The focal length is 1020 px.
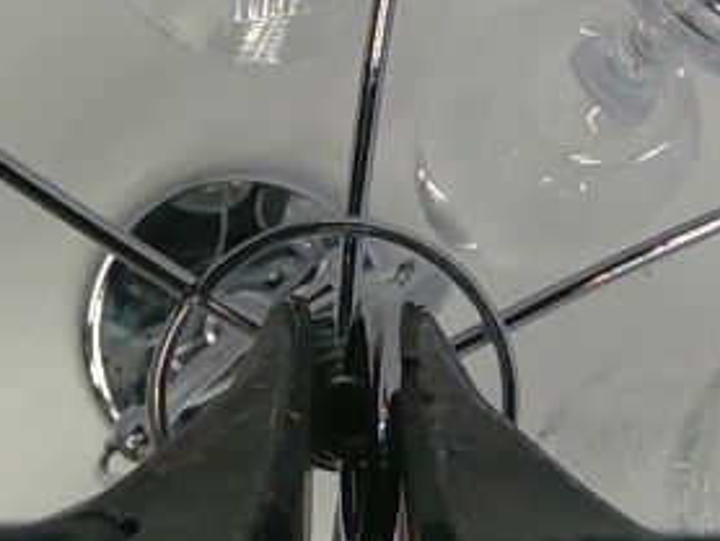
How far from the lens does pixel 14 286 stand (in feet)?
1.522

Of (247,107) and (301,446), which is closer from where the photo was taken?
(301,446)

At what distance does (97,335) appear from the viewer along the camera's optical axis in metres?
0.467

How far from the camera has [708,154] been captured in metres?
0.525

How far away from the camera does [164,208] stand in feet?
1.560

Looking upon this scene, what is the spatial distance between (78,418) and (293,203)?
13.8 centimetres

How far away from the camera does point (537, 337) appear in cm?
50.3

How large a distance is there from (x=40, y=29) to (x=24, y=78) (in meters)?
0.025

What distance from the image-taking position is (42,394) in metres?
0.463

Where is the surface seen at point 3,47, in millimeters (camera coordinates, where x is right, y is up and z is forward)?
(-166, 104, 470)

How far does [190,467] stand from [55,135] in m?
0.410

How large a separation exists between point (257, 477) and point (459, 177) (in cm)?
41.3

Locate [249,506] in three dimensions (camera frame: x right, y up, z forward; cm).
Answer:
(-0.9, -1.8, 8.1)

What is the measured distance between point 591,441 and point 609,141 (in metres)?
0.146

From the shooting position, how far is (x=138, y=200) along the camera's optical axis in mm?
476

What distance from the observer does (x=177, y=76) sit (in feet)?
1.582

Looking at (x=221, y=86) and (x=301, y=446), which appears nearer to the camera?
(x=301, y=446)

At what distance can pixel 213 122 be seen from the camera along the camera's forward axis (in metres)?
0.484

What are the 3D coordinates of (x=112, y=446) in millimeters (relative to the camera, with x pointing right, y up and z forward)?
(-110, -77, 461)

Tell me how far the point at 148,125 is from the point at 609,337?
0.248 meters
